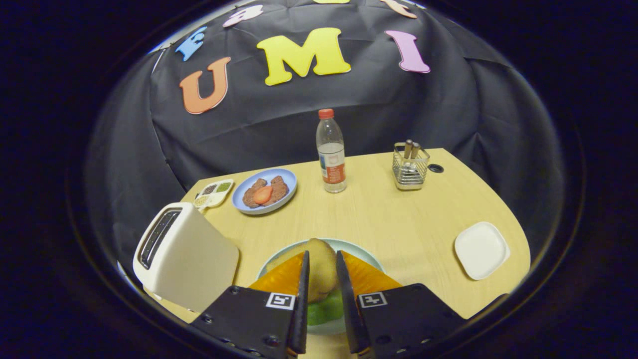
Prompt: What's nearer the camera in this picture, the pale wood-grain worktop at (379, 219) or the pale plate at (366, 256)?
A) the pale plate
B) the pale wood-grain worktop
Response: A) the pale plate

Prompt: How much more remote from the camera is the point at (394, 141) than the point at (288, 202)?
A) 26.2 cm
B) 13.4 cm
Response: A) 26.2 cm

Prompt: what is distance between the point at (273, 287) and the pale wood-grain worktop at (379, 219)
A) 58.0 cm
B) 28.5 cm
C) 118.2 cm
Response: B) 28.5 cm

